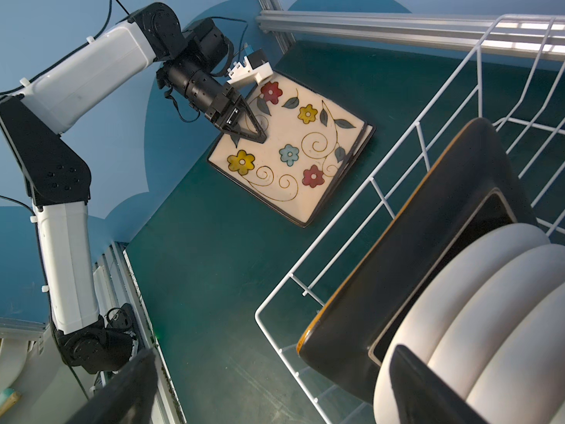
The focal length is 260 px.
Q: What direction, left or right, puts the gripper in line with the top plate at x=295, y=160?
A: right
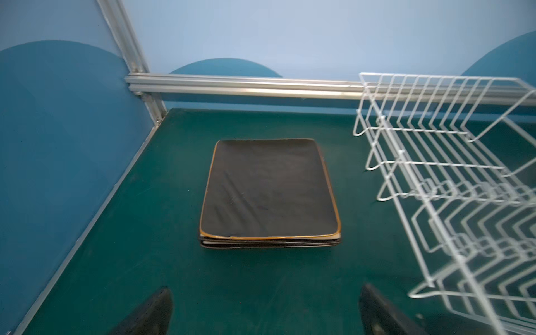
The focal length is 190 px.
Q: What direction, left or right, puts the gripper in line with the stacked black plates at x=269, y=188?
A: right
